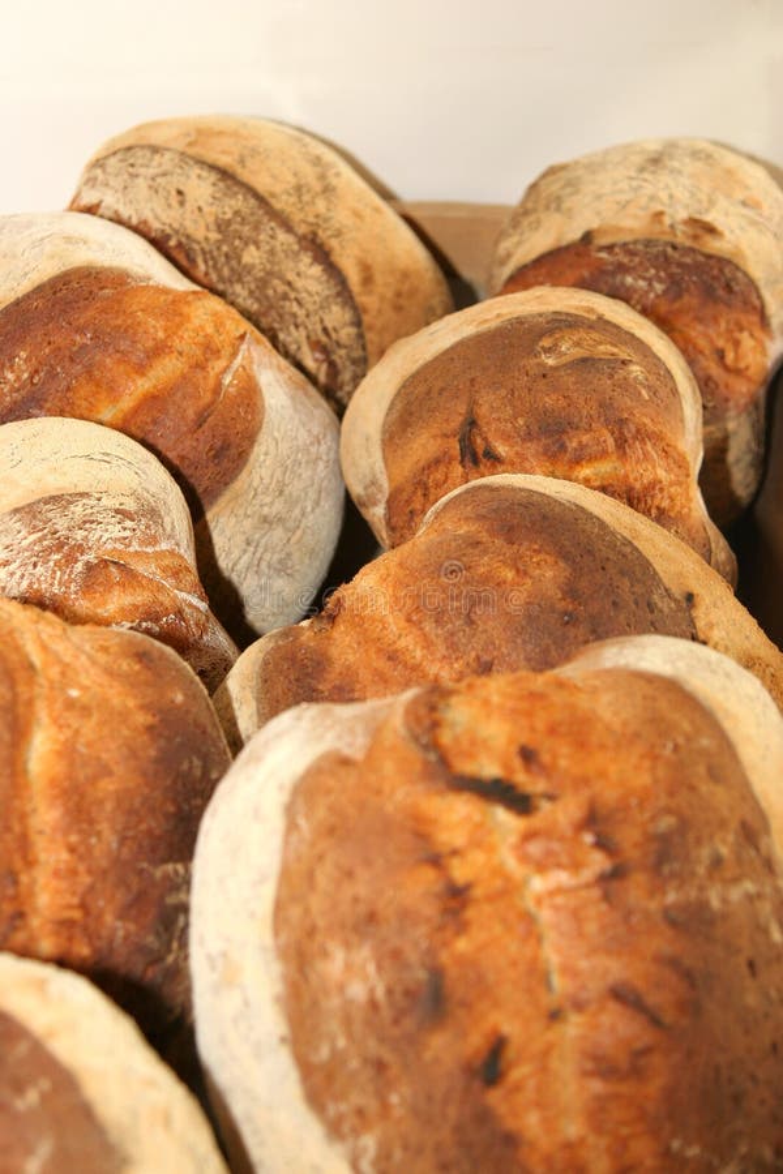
Prompt: the depth at the rustic bread loaf @ (533, 414)?
a. 83.9 centimeters
b. 48.1 centimeters
Response: a

